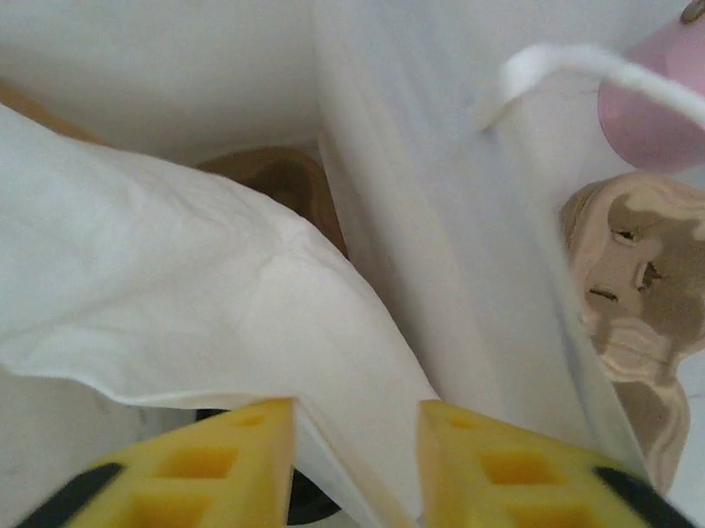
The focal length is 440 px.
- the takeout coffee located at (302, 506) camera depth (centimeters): 18.3
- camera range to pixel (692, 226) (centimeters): 27.3
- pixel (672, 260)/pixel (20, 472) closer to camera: pixel (20, 472)
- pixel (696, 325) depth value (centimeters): 26.8
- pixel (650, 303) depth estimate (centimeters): 29.7
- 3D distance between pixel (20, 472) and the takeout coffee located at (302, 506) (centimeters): 10.9
